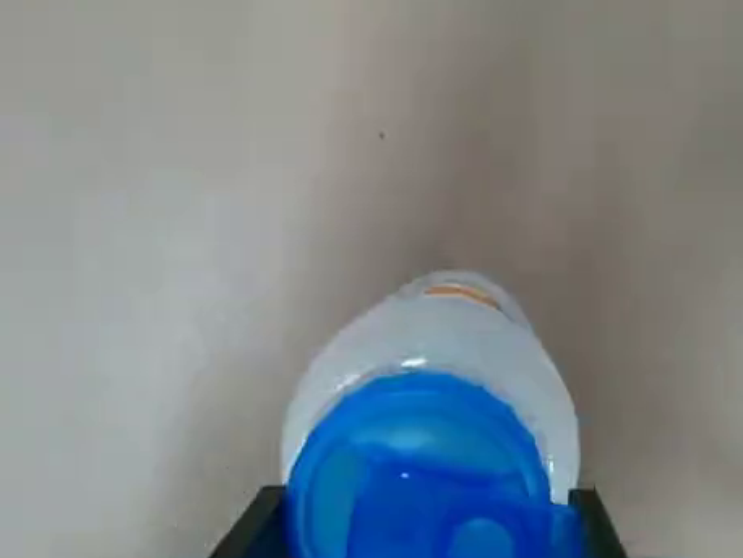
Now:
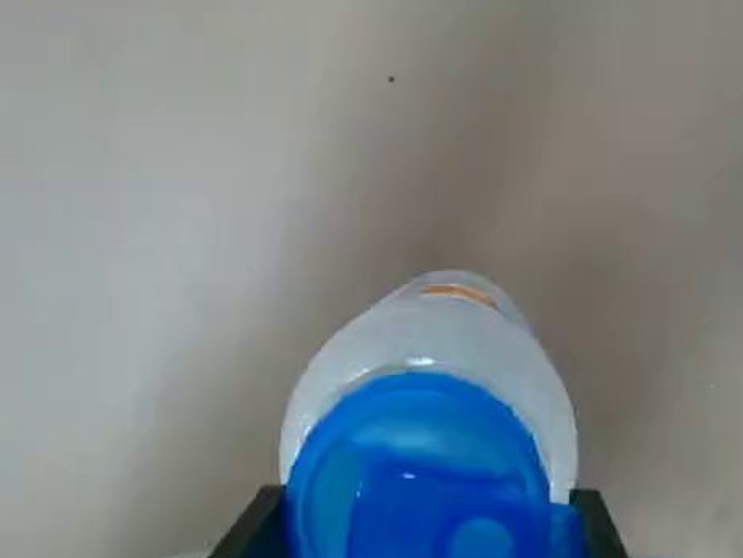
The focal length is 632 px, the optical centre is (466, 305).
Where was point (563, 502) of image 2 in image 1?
on the gripper
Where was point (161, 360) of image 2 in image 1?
[198, 424]
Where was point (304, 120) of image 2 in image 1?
[306, 184]
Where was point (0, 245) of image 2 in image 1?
[32, 335]
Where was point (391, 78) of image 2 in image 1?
[384, 135]
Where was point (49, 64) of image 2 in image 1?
[60, 160]
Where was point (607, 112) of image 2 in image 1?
[588, 143]
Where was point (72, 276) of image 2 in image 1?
[103, 355]
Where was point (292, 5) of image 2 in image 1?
[283, 79]
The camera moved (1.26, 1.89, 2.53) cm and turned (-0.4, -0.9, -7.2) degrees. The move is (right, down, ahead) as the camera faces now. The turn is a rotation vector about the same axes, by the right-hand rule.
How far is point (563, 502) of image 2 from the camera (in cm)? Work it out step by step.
Same point in image 1: it moves with the camera, so can't triangulate
Depth: about 14.7 cm
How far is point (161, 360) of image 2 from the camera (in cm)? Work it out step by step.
Same point in image 1: (198, 424)
Lens distortion: small
Without the rotation = (198, 424) rotated by (0.4, 0.9, 7.2) degrees = (198, 385)
Parallax in x = 198 - 161 = 37 px
Pixels from centre = 198 - 466 = -268 px
Depth = (focal length * move right - pixels from centre * move ahead) / parallax = (632 * 1.26 - (-268) * 2.53) / 37 = (796.32 - (-678.04)) / 37 = 1474.36 / 37 = 39.8 cm
